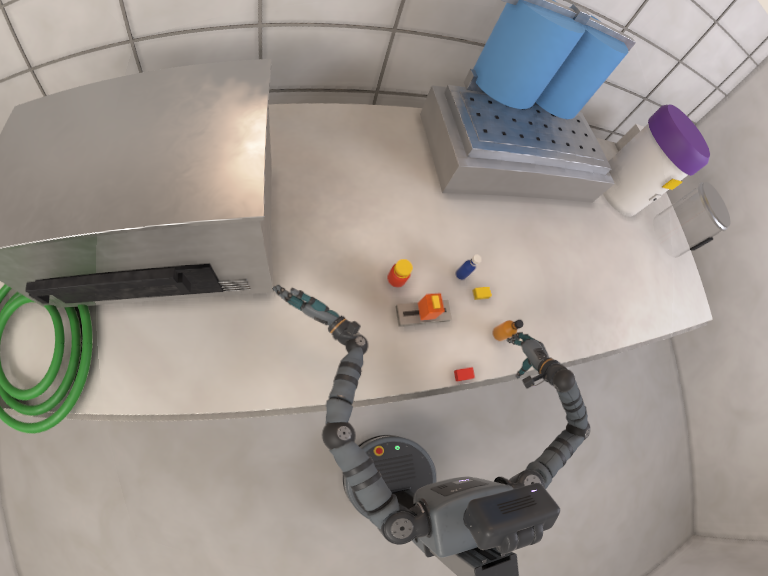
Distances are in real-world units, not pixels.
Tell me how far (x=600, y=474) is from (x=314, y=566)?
192.8 cm

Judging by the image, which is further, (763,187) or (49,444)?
(763,187)

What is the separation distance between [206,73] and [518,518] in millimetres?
1250

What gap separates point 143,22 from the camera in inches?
40.62

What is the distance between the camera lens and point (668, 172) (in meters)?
1.291

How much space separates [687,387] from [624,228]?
195.5cm

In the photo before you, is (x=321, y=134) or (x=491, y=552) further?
(x=321, y=134)

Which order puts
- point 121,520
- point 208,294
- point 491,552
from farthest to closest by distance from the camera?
point 121,520, point 208,294, point 491,552

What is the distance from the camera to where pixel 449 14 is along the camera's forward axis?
4.340 feet

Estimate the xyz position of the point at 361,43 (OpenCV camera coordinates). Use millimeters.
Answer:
(-104, -1133, 1442)

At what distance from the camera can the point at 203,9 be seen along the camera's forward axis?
1.083 m

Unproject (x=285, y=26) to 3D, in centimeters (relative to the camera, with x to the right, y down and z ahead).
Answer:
(-42.6, -113.1, 127.0)

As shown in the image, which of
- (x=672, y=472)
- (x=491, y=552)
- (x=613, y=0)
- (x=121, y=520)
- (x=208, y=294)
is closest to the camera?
(x=491, y=552)

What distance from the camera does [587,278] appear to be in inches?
56.29

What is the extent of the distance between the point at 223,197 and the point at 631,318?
1669 mm

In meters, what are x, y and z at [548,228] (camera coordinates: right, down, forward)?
(0.713, -0.258, 1.471)

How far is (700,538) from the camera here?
1831 millimetres

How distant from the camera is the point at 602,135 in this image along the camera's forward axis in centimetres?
223.9

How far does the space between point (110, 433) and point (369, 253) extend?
172.2 centimetres

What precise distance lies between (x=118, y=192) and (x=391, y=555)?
79.12 inches

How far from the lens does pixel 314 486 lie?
5.503ft

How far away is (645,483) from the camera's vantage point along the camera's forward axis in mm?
2041
